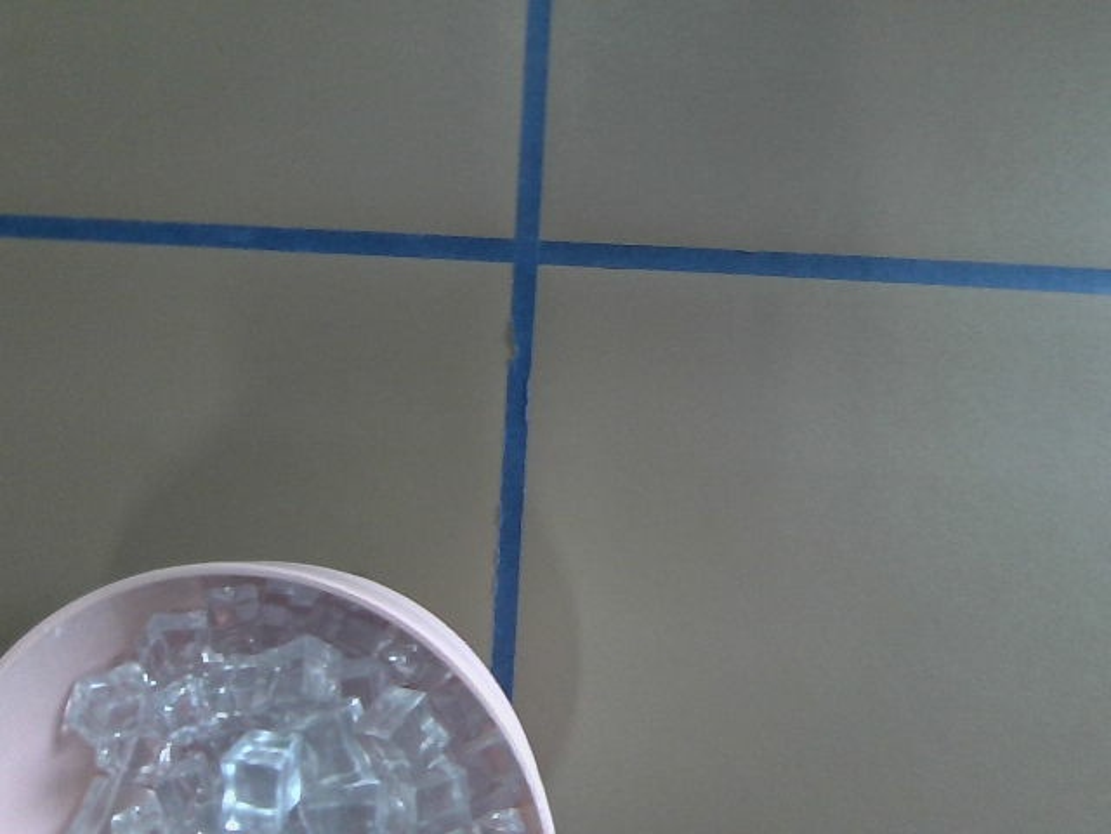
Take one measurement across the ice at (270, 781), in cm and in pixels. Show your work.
Physical size: about 2.6 cm
Edges: (223, 781), (301, 781)
Size in the image = 301 - 223 = 78 px
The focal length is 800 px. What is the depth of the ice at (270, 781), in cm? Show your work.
Distance = focal length * physical size / size in the image = 800 * 2.6 / 78 = 26.7 cm
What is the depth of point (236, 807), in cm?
26.4
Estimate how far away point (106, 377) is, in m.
0.348
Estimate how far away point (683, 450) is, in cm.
33.6
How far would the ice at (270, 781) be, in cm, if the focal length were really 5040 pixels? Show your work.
Distance = focal length * physical size / size in the image = 5040 * 2.6 / 78 = 168.0 cm
